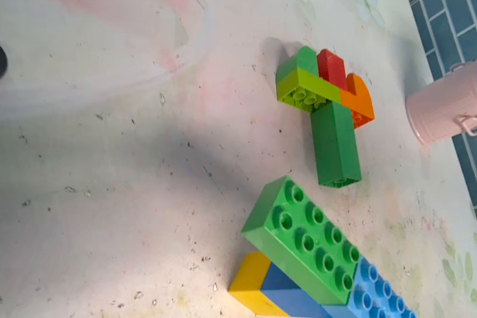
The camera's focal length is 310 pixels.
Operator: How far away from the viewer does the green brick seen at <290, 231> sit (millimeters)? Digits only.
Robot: 148
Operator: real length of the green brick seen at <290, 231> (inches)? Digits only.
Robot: 3
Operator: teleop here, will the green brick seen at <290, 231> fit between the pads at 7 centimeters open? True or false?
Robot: true
